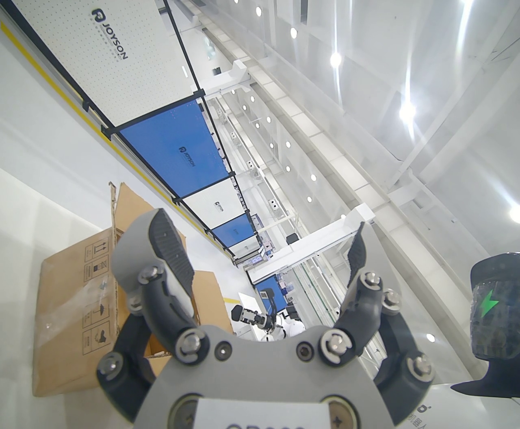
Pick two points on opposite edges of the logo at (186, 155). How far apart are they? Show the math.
Physical span ≈ 36.4 cm
Endpoints: (180, 146), (194, 166)
Apparent span = sqrt((194 - 180)^2 + (166 - 146)^2) = 24 px
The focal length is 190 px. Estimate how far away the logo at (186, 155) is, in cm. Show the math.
Distance from the camera = focal length * physical span / apparent span = 190 * 36.4 / 24 = 288.2 cm
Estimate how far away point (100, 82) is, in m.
1.727
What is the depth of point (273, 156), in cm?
1092.6
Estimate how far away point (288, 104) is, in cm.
921.3
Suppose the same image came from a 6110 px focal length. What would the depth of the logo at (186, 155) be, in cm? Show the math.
Distance from the camera = focal length * physical span / apparent span = 6110 * 36.4 / 24 = 9266.8 cm
